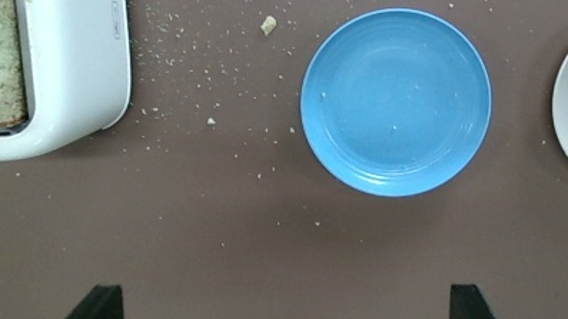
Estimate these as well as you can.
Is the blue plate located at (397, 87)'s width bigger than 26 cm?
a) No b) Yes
a
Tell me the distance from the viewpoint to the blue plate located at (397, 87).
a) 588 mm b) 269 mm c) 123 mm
a
